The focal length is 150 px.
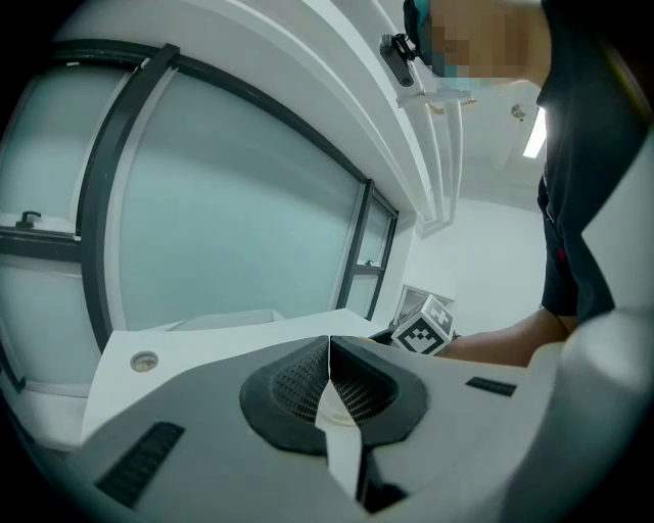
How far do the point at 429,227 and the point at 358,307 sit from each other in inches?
82.40

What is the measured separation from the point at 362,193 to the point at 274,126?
3.178 feet

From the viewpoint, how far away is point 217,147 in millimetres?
550

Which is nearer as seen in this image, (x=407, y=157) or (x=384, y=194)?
(x=407, y=157)

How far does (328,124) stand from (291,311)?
133.8 cm

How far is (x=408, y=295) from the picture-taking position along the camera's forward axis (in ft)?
8.973

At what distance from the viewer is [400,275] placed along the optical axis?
203.8 cm

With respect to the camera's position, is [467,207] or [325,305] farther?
[467,207]

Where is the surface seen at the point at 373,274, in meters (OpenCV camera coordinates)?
(0.612, 0.196, 2.060)

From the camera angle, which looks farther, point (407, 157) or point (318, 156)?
point (407, 157)

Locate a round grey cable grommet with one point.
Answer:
(144,361)

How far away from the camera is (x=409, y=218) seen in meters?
2.007

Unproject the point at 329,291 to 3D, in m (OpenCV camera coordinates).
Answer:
(0.007, 0.307, 1.467)

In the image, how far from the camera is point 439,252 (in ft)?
8.141

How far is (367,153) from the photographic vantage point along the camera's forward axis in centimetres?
99.3

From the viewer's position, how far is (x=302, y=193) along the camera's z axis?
99.9 cm

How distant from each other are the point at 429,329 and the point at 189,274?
3.037ft

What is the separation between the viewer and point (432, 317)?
18.9 centimetres
